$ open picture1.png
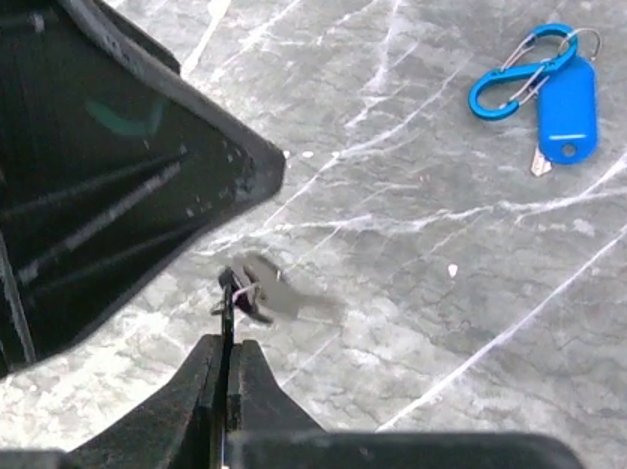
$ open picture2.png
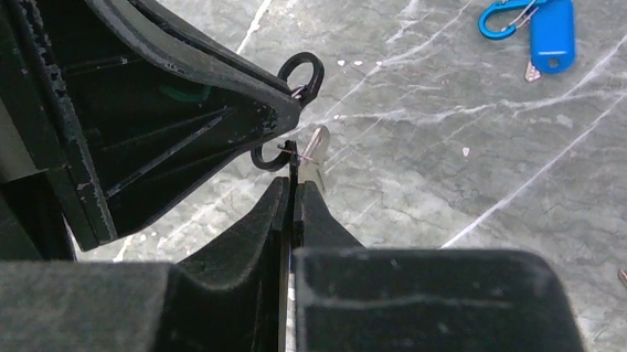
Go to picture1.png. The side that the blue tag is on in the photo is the right.
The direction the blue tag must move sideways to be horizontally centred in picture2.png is left.
